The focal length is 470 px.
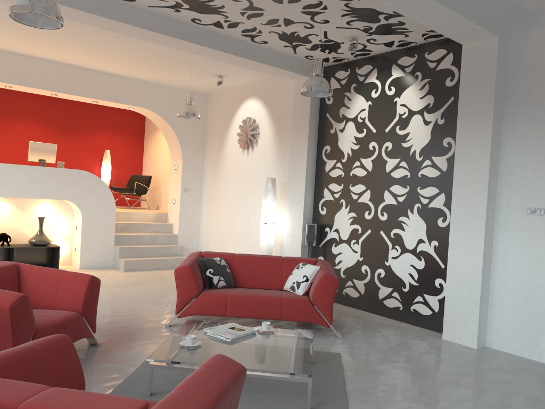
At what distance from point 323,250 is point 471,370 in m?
3.05

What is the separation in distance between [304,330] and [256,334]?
1.57ft

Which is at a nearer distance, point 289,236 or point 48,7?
point 48,7

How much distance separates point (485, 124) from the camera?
502 cm

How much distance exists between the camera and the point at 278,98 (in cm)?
802

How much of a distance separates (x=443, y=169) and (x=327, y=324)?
2289 mm

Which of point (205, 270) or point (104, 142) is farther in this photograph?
point (104, 142)

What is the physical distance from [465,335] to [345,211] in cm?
236

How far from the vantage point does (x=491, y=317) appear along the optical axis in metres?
5.10

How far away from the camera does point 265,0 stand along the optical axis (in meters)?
4.90

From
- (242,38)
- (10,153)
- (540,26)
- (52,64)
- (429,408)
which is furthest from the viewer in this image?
(10,153)

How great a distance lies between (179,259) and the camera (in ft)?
29.5

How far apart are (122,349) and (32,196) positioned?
4.54 m

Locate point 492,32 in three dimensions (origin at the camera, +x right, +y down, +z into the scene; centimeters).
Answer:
(227, -178, 487)

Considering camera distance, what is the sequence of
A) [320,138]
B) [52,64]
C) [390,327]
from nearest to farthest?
[390,327] → [320,138] → [52,64]

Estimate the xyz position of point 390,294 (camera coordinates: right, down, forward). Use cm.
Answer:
(153, 117, 611)

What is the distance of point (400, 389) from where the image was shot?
380 cm

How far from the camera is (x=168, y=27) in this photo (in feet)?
18.4

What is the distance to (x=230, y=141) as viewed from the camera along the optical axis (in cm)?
909

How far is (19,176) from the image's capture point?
7635mm

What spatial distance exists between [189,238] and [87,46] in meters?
4.22

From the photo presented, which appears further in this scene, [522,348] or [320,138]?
[320,138]

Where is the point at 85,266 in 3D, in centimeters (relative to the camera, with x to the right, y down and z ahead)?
(-332, 109, 837)
